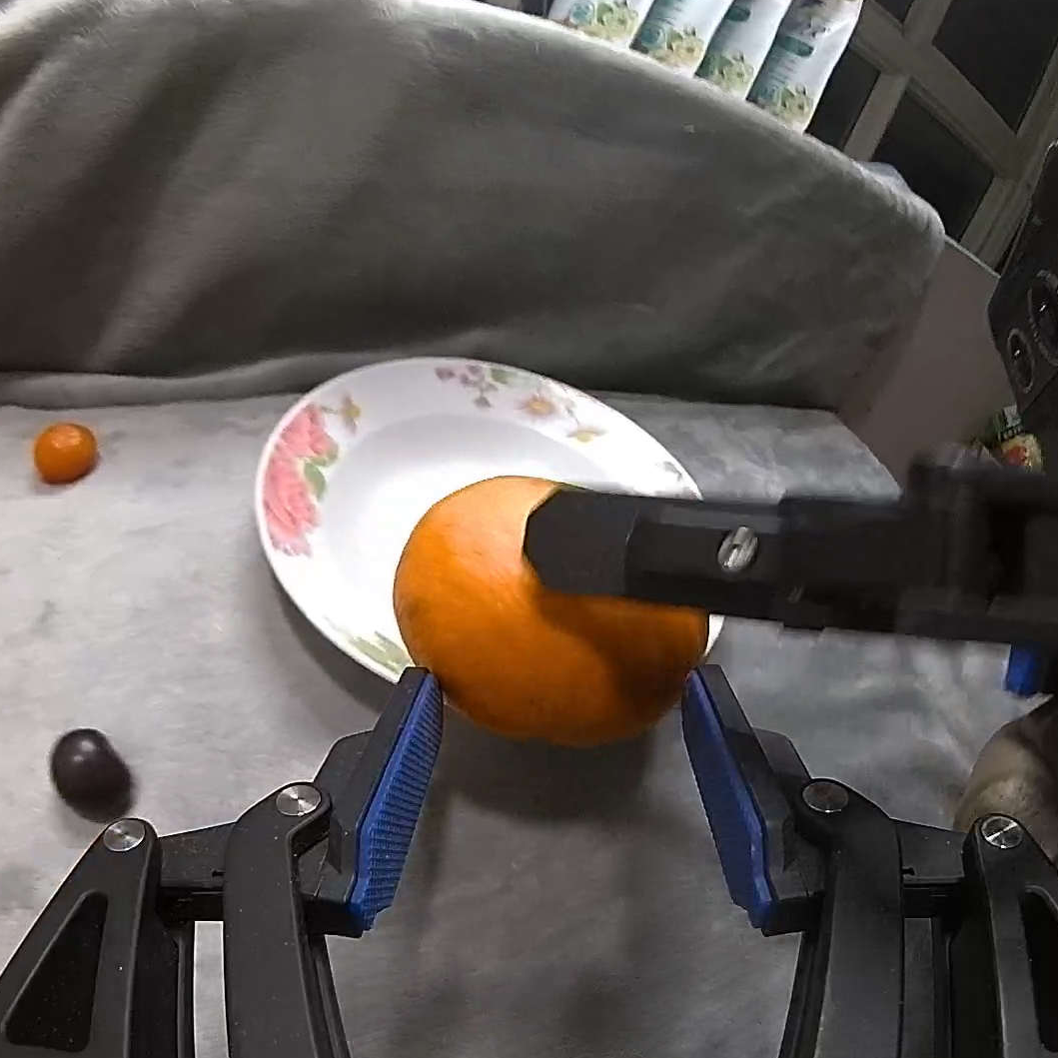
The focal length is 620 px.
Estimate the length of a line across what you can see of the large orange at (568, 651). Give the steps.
True size ≈ 6.7 cm
Endpoints: (422, 518), (651, 727)
Size in the image = √((651 − 422)² + (727 − 518)²) = 310 px
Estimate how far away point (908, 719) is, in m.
0.240
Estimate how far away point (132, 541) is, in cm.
18.4
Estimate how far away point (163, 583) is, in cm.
17.9
